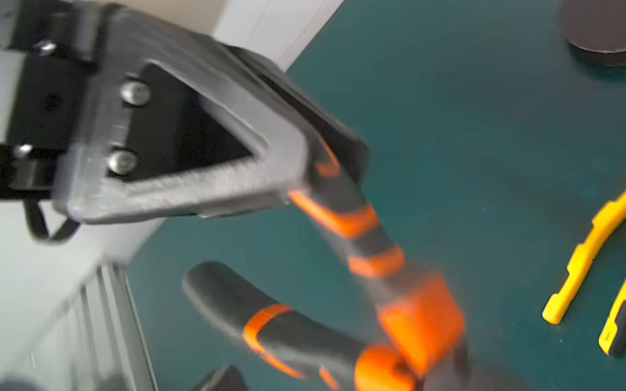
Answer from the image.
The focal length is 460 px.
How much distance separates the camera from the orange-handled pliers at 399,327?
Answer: The orange-handled pliers at 399,327 has a depth from the camera of 12.5 cm.
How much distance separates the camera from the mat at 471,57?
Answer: The mat at 471,57 has a depth from the camera of 46.3 cm.
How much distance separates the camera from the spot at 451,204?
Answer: The spot at 451,204 has a depth from the camera of 39.4 cm.
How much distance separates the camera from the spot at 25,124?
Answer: The spot at 25,124 has a depth from the camera of 15.9 cm.
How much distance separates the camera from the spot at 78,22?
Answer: The spot at 78,22 has a depth from the camera of 16.0 cm.
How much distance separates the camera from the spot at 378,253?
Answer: The spot at 378,253 has a depth from the camera of 12.9 cm.
